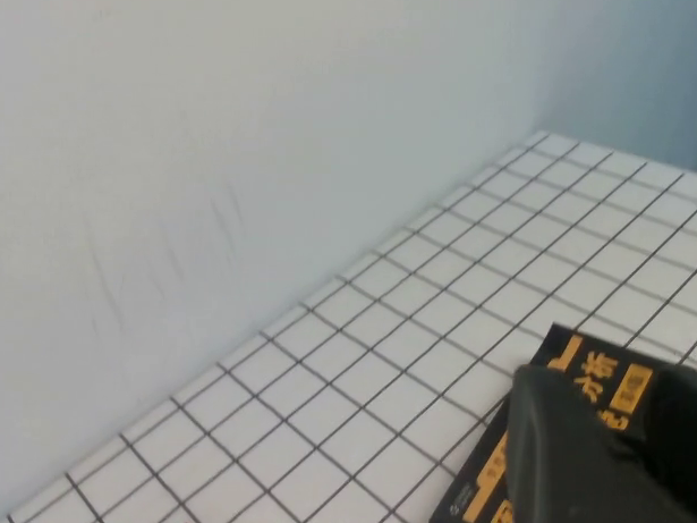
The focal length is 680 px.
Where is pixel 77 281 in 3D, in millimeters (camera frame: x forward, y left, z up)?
(473, 186, -14)

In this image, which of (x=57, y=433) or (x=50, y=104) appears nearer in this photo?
(x=50, y=104)

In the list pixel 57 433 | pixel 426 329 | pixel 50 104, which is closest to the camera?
pixel 50 104

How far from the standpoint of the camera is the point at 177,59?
0.465 metres

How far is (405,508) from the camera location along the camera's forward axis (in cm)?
45.6

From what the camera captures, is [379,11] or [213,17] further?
[379,11]

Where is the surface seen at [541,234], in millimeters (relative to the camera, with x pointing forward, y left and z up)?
(688, -192, 27)

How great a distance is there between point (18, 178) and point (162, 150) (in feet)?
0.322

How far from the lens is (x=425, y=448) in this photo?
49.1 centimetres

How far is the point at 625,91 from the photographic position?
0.961 m

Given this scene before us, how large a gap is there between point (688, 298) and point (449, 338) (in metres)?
0.203

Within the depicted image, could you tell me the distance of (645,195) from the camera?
2.348 feet

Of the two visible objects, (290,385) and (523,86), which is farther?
(523,86)

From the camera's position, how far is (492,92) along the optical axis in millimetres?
745

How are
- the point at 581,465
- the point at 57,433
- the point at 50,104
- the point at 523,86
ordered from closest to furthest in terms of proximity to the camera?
the point at 581,465 → the point at 50,104 → the point at 57,433 → the point at 523,86

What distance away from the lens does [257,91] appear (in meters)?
0.523

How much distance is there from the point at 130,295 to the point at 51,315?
5.8 centimetres

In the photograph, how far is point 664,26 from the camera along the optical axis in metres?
0.966

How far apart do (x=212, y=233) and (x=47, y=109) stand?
160 mm

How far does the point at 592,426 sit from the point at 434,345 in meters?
0.501

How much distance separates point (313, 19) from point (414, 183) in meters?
0.225

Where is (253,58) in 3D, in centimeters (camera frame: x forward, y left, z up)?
(50.9, 7.0, 14.9)

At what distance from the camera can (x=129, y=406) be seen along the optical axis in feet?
1.795
